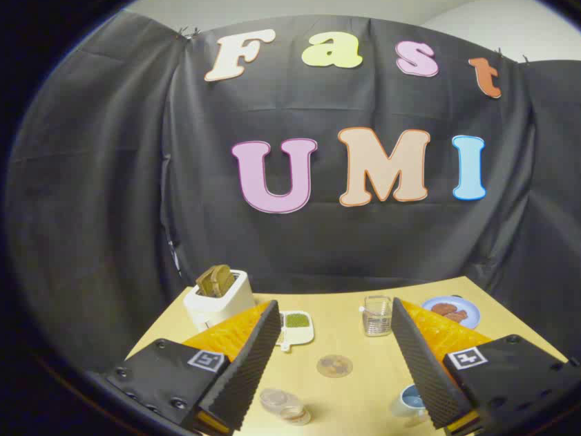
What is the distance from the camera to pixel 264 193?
0.793 m

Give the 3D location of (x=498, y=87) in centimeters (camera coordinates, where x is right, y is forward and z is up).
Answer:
(92.1, 53.4, 73.9)

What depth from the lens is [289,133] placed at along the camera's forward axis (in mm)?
724

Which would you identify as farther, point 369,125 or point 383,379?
point 369,125

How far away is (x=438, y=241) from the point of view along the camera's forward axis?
75.1 centimetres

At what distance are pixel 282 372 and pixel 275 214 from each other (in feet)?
1.897

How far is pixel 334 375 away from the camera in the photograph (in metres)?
0.369

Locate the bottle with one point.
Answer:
[285, 404]

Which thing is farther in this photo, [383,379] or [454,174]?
[454,174]

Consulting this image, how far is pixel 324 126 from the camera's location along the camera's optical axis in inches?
27.62

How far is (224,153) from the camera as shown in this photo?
769 mm

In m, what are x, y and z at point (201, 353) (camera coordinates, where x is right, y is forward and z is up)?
(-0.043, 0.075, -0.065)

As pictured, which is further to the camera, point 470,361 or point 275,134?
point 275,134

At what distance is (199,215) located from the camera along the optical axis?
2.736 ft

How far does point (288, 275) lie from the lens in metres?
0.861

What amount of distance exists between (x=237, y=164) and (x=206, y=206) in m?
0.216

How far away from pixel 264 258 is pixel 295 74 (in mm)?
784

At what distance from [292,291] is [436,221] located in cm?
65.8
